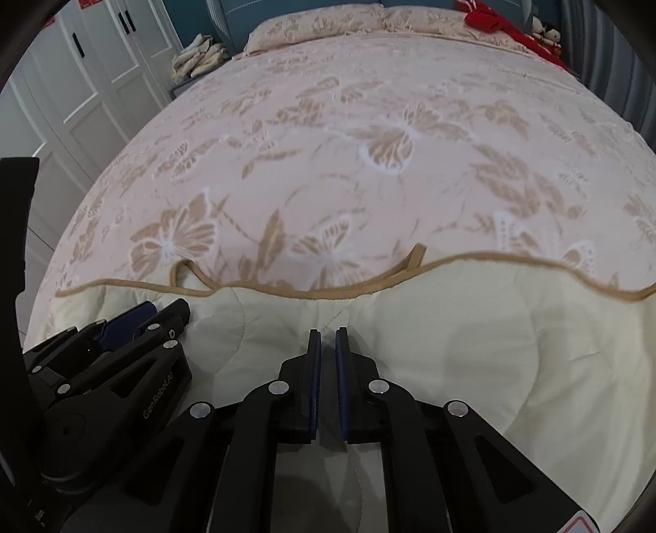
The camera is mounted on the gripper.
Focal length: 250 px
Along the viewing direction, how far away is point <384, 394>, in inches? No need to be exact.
Around 3 inches
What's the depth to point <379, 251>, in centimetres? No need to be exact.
Around 16 centimetres
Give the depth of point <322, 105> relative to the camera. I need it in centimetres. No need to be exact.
Around 30 centimetres
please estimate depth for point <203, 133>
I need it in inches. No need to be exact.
Around 13 inches
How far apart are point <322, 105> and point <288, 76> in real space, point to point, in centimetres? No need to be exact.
Around 24 centimetres
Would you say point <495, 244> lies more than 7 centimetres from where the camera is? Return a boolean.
True
